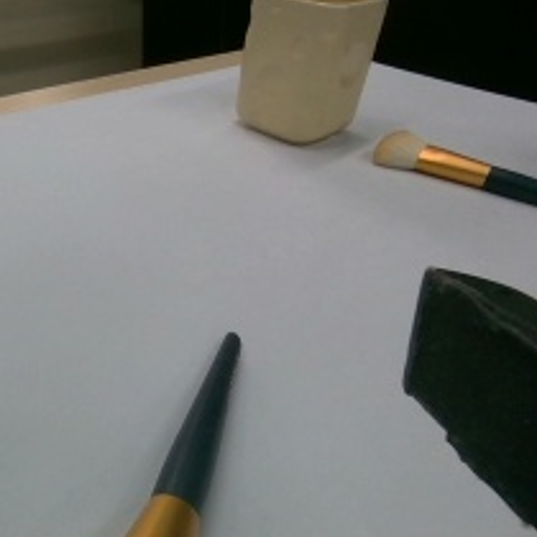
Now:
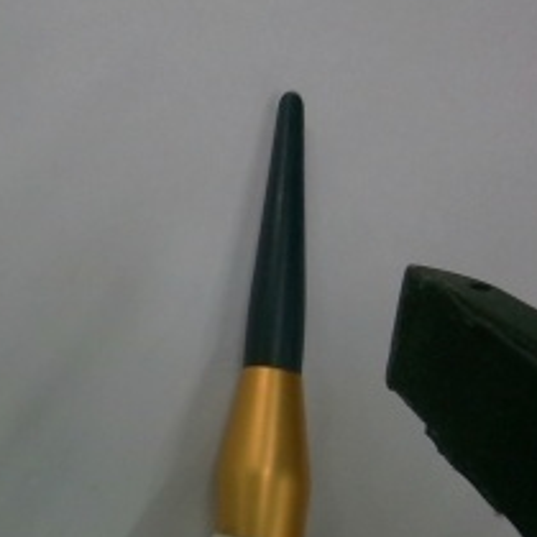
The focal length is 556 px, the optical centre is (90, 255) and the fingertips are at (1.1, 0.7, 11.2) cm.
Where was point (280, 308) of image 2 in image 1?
[191, 443]
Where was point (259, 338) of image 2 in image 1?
[171, 471]
